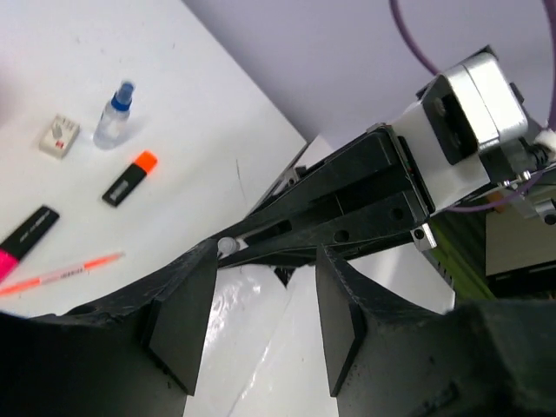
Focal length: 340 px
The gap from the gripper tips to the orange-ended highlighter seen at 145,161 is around 43.0 centimetres.
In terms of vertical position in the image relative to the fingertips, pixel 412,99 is further up.
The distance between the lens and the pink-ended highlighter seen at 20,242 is 38.5 centimetres.
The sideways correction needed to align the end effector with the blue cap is 19.6 centimetres to the left.
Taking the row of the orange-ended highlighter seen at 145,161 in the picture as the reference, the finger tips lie below it.
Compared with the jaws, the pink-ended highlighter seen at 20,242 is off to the left.
